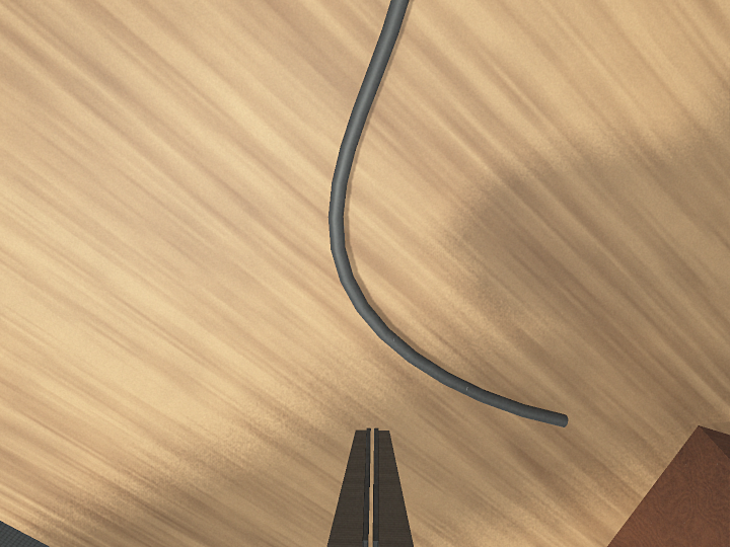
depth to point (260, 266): 21.3 cm
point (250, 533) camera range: 27.6 cm
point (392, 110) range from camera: 18.8 cm
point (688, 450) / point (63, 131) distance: 32.2 cm
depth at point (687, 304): 21.9 cm
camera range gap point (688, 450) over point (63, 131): 5.4 cm
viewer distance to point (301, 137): 19.2 cm
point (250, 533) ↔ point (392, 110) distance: 24.0 cm
